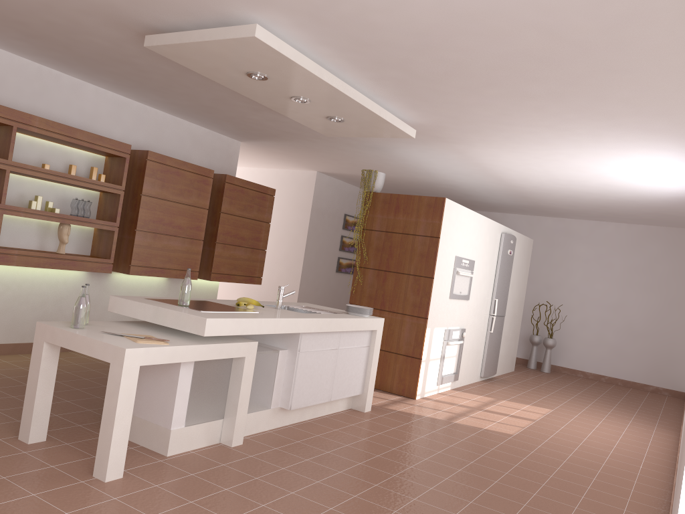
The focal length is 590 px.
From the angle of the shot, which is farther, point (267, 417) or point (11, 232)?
point (11, 232)

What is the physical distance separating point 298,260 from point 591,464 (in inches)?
206

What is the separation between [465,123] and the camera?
16.0 ft

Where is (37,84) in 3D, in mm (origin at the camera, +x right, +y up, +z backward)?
(-2590, 1464, -5043)

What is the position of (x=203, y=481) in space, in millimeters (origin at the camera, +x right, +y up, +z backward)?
(-711, -1144, -3023)

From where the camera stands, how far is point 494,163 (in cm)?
629

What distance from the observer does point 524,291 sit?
890 cm

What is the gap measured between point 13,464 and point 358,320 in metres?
2.54

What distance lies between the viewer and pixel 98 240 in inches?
218

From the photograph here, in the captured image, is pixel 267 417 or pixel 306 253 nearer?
pixel 267 417

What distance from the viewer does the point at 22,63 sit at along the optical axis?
491 cm

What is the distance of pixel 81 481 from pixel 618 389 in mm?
7939

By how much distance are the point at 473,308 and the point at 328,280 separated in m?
2.98

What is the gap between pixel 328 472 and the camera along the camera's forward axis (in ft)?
11.2

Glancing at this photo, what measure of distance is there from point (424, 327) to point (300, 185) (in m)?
3.80

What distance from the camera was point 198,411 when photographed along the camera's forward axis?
3.46m

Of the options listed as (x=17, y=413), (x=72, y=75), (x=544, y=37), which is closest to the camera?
(x=544, y=37)

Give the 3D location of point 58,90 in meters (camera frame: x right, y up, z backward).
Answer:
(-2.49, 1.46, -5.21)

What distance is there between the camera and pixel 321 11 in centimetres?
311

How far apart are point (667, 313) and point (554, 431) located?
467cm

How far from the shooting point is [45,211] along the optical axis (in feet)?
15.9

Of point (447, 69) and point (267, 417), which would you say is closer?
point (447, 69)

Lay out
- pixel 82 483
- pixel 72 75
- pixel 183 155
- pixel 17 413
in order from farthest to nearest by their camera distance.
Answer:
1. pixel 183 155
2. pixel 72 75
3. pixel 17 413
4. pixel 82 483
